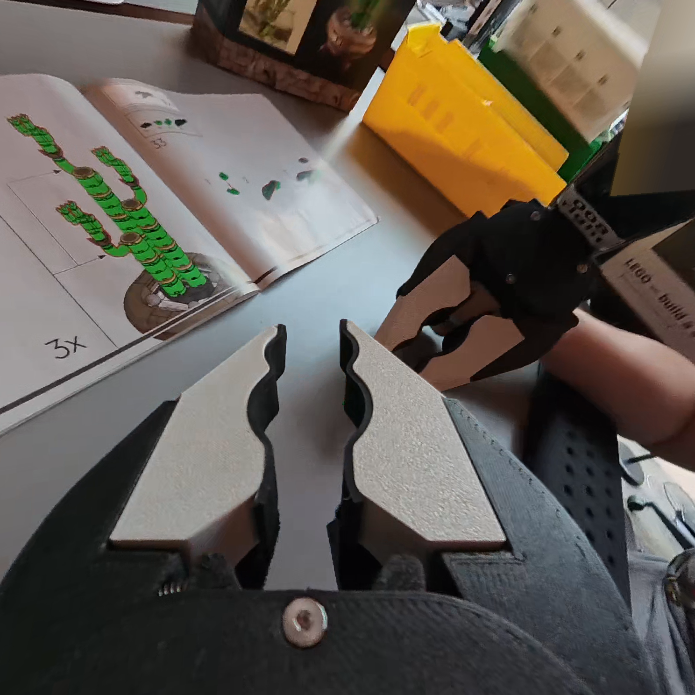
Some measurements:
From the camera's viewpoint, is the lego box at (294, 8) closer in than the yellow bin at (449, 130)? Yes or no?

Yes.

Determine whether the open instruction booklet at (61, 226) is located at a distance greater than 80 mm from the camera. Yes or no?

Yes.

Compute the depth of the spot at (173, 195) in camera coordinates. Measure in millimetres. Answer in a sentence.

The spot at (173, 195) sits about 236 mm away.

